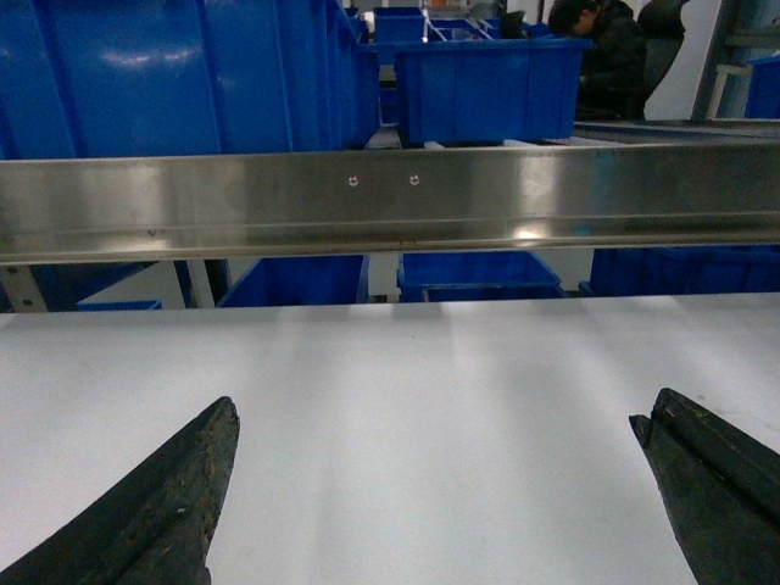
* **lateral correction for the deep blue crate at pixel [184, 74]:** left
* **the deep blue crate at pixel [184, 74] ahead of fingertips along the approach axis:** 395 millimeters
